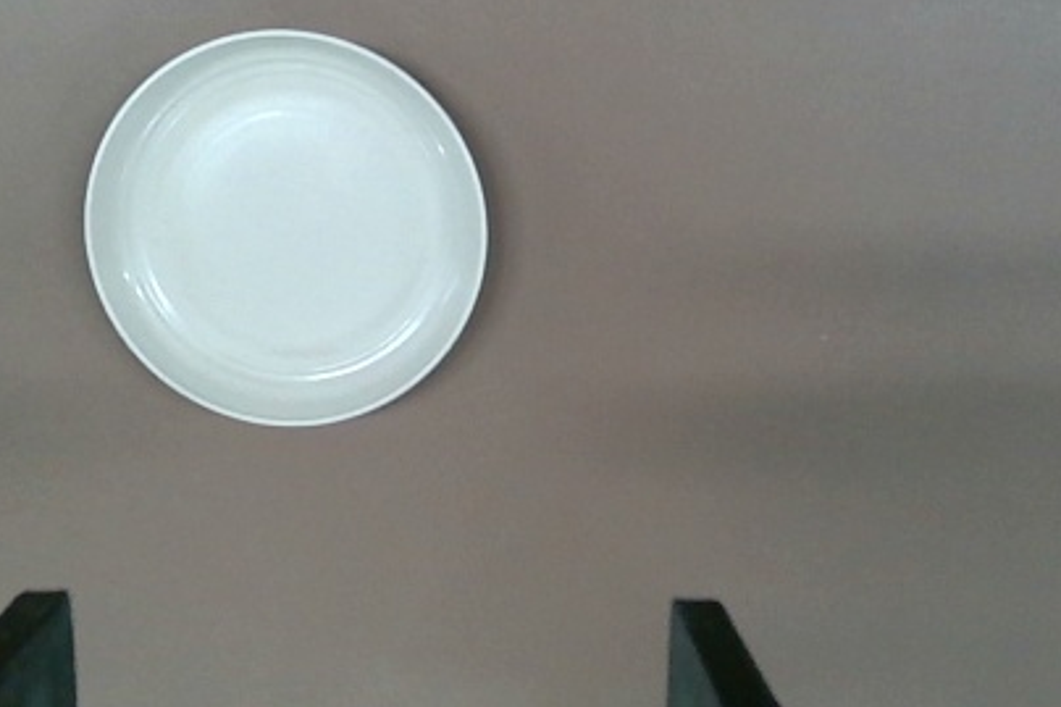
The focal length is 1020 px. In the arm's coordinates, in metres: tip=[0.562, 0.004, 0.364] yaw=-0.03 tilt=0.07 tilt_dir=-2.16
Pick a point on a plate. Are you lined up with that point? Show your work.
Plate: at (287, 214)
Going straight down, the gripper lands at: (445, 246)
Offset right in the picture ≈ -0.081 m
Offset up in the picture ≈ 0.017 m
Picture right, in the arm's axes = (cos(yaw), sin(yaw)) = (cos(-0.03), sin(-0.03)) = (1.000, -0.030)
Picture up, in the arm's axes = (-sin(yaw), cos(yaw)) = (0.030, 1.000)
Move = offset right × picture right + offset up × picture up = -0.081 × (1.000, -0.030) + 0.017 × (0.030, 1.000) = (-0.080, 0.019) m
New position = tip + move = (0.562, 0.004) + (-0.080, 0.019) = (0.482, 0.023) m
Distance to move = √((-0.080)² + 0.019²) = 0.082 m
Lined up (within 0.02 m)? 0.082 ≥ 0.02, so no
